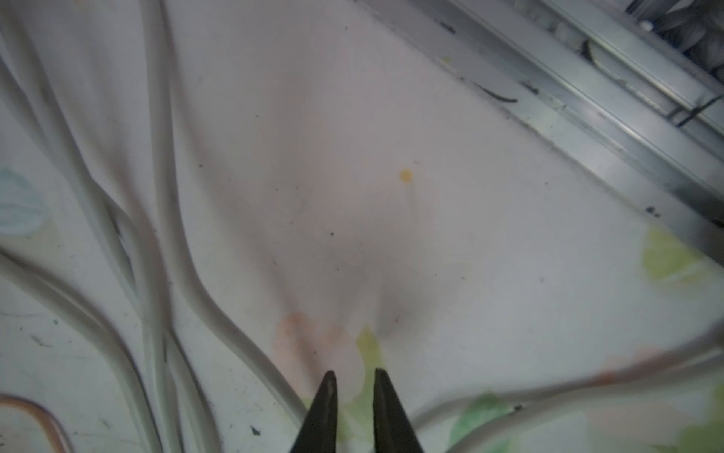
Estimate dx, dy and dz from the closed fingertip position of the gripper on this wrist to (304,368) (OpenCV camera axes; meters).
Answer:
(-0.022, 0.005, 0.022)

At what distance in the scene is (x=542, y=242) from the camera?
0.315 feet

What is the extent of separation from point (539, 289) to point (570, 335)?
2.1 cm

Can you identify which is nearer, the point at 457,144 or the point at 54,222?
the point at 457,144

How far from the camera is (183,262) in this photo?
4.53 inches

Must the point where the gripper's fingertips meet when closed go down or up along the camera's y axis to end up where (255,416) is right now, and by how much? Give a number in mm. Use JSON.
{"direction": "down", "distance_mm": 30}

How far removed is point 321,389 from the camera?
82 millimetres

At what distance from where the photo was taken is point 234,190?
10.7 centimetres

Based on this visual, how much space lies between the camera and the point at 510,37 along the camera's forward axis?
104 mm

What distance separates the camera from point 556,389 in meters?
0.104

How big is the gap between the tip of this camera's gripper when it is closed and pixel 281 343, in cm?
3.9

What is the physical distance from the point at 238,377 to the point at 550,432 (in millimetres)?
140

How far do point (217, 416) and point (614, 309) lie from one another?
7.10 inches

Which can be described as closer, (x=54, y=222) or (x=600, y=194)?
(x=600, y=194)

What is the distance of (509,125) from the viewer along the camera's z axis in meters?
0.092

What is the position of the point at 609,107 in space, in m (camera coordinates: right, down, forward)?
(0.104, -0.050, 0.103)

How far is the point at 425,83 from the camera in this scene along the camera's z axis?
9.3cm

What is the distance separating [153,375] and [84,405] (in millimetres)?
51

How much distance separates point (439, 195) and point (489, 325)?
0.175 ft

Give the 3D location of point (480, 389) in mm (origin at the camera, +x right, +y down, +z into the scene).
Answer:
(54, 59, 107)

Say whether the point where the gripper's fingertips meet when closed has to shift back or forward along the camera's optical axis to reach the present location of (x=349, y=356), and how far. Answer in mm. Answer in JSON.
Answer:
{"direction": "forward", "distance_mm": 18}

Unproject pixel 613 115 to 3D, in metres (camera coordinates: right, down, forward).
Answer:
(0.105, -0.047, 0.103)

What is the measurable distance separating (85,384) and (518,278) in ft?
0.716

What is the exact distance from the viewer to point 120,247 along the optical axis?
118 mm

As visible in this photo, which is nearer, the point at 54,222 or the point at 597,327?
the point at 597,327
